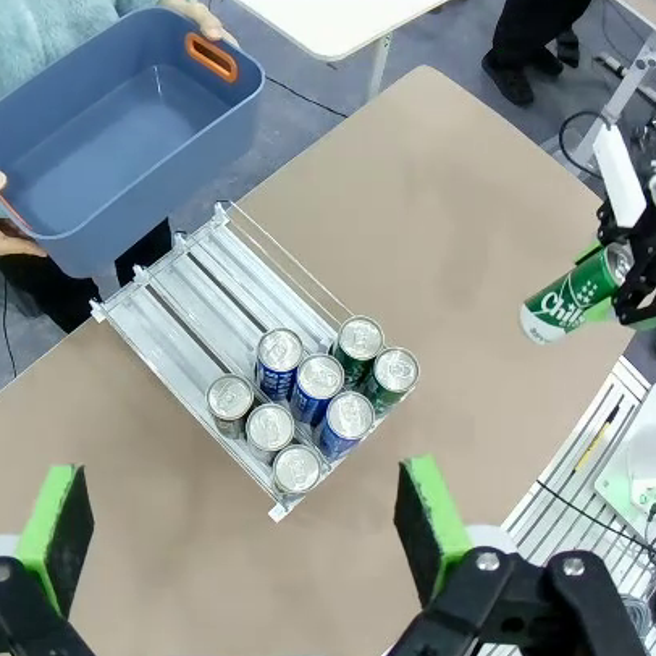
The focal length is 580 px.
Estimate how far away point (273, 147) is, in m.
2.057
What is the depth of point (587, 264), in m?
0.470
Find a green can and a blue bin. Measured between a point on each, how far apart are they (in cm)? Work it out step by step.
Green can: pixel (359, 343), depth: about 63.3 cm
Blue bin: pixel (136, 120), depth: about 66.7 cm
Offset in the image plane: about 36.6 cm
Depth offset = 66.7 - 63.3 = 3.4 cm
Total distance = sqrt(offset in the image plane^2 + depth offset^2) = sqrt(36.6^2 + 3.4^2) = 36.8 cm
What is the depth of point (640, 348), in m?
1.752
